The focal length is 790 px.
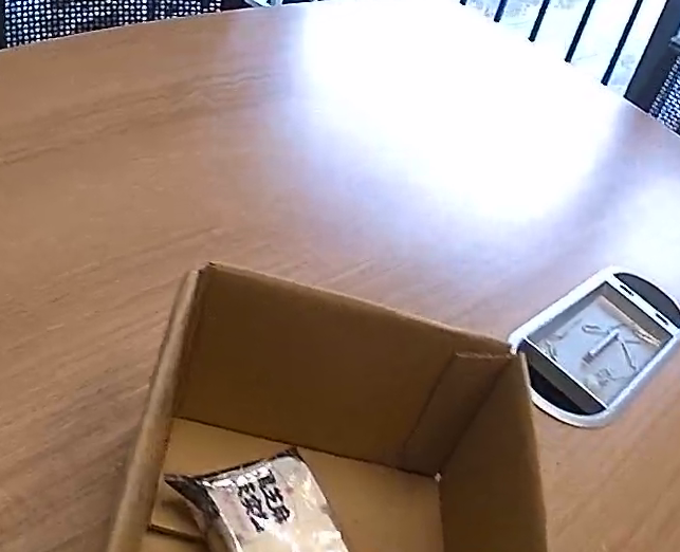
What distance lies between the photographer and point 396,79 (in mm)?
853

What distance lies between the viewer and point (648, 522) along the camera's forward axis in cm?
43.6

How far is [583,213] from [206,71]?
37.9cm

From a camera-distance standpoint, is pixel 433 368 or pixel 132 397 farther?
pixel 132 397

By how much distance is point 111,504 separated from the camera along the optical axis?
0.341 meters

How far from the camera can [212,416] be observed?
1.250 feet

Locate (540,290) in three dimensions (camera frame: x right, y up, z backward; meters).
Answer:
(0.155, -0.006, -0.597)

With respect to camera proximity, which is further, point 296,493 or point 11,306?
point 11,306

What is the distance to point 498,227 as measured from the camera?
25.68 inches

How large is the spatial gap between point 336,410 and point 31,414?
153 millimetres

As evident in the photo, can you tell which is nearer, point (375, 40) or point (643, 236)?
point (643, 236)

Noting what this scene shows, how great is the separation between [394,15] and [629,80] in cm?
106.5

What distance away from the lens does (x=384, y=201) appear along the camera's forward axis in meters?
0.629

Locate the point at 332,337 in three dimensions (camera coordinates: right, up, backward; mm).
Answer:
(-3, -28, -354)

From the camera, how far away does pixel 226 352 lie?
14.15 inches

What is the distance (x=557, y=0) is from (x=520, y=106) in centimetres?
118.2

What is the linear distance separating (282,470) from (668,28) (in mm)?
1818

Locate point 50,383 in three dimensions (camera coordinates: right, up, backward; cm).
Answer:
(-15.1, -5.3, -39.0)

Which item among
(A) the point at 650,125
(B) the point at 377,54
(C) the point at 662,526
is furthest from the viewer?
(A) the point at 650,125

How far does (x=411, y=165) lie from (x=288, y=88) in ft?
0.510

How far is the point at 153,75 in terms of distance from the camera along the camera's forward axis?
2.345ft

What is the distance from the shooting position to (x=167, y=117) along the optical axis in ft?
2.141

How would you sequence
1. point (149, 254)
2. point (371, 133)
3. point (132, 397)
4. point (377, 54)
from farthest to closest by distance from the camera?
point (377, 54) → point (371, 133) → point (149, 254) → point (132, 397)
